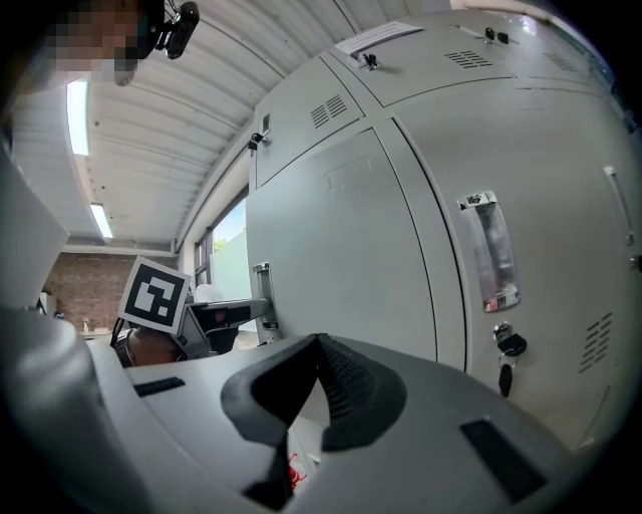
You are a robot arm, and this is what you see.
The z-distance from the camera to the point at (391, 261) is 14.9 cm.
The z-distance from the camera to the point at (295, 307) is 21.4 cm.
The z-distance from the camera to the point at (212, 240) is 231.9 cm.
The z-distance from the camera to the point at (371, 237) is 16.2 cm.
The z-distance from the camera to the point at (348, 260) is 17.6 cm.
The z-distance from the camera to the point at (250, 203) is 31.3 cm.
